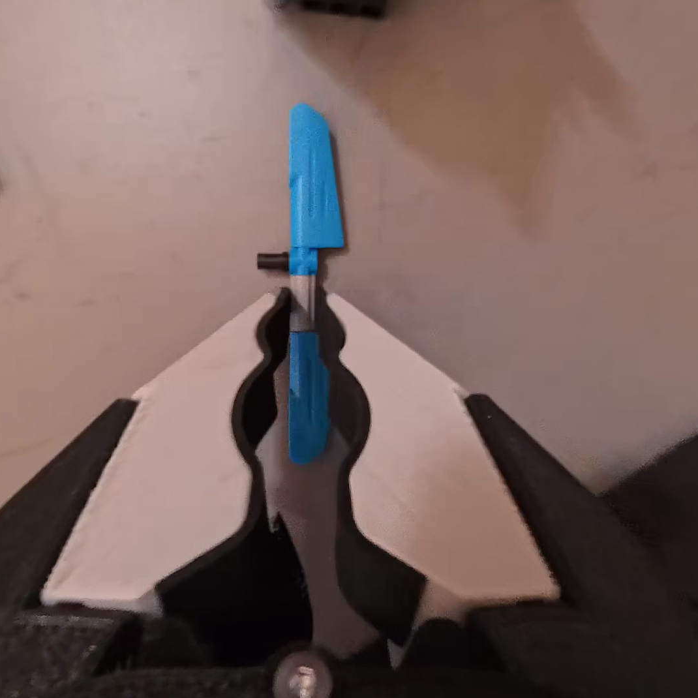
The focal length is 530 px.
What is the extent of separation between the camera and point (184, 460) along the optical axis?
8.0 centimetres

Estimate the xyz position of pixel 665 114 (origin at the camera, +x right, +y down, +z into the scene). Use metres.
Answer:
(0.086, -0.065, 0.152)

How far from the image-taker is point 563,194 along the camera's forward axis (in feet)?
0.51

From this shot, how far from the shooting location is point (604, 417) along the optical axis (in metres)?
0.16

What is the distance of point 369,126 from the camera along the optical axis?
150mm

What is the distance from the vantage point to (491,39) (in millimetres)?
148

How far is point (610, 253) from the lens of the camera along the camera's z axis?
0.16 m

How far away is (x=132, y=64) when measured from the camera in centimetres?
14.5

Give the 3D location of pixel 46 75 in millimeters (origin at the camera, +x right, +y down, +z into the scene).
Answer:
(-88, -79, 144)

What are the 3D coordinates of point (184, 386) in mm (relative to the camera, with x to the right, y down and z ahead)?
(-31, 7, 95)

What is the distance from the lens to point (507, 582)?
0.07m

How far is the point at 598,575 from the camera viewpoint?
6.9cm
